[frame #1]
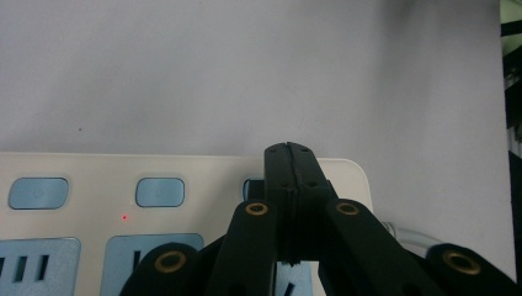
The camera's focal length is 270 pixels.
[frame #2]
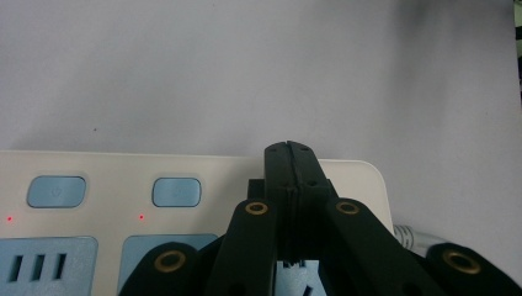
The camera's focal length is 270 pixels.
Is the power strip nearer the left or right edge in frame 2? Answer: left
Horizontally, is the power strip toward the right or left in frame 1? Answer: left
